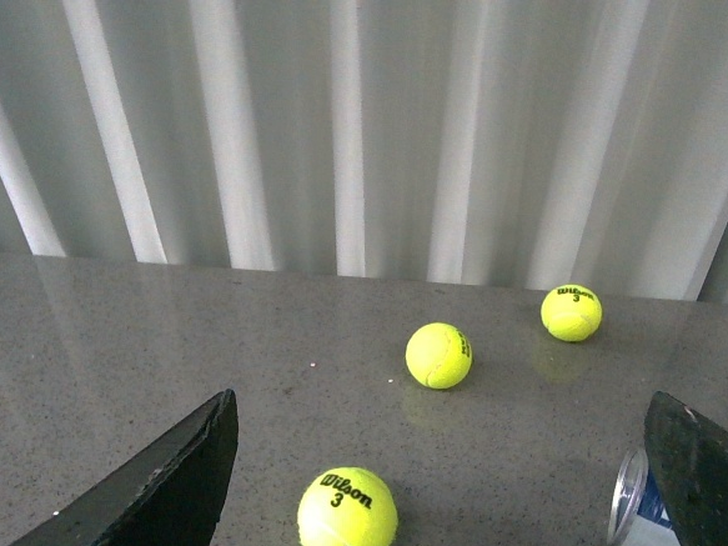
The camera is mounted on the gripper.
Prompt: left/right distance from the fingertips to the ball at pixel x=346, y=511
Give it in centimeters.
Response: Left 3.8 cm.

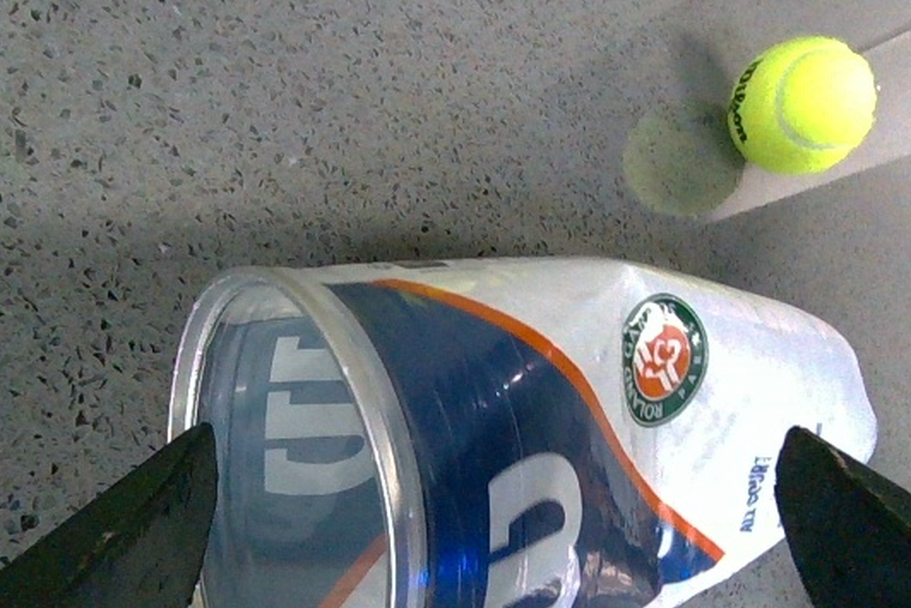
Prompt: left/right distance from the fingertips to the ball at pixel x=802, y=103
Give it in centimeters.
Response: Right 17.2 cm.

